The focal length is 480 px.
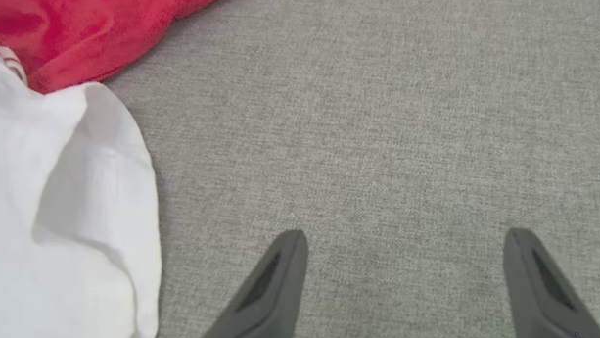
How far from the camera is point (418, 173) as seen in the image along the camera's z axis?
181mm

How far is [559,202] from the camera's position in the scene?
16.4cm

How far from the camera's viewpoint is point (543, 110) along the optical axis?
18.8 cm

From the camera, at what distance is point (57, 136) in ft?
0.606

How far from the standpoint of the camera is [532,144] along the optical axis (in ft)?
0.588

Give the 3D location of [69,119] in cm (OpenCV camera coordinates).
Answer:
(-8.0, -1.8, 18.7)

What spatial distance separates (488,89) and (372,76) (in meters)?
0.052

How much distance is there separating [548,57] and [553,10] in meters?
0.038

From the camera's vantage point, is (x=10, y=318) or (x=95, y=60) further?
(x=95, y=60)

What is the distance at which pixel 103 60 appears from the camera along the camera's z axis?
23.0 cm

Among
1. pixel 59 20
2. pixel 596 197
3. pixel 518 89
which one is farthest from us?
pixel 59 20

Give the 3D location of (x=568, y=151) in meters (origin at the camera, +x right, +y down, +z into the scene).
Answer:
(0.104, -0.007, 0.175)

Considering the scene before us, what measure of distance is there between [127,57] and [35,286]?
0.107 m

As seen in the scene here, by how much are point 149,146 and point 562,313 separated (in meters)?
0.178

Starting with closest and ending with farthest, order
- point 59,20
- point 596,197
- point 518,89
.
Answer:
point 596,197 → point 518,89 → point 59,20

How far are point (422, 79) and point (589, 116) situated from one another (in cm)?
7.2

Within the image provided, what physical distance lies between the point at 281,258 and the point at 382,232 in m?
0.080

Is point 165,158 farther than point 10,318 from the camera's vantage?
Yes

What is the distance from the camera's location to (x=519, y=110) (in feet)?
0.624

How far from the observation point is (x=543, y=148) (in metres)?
0.178

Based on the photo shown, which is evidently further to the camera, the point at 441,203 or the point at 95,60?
the point at 95,60

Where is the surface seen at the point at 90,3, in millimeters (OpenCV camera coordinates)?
(-93, -75, 237)

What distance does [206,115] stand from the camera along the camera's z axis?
218 mm
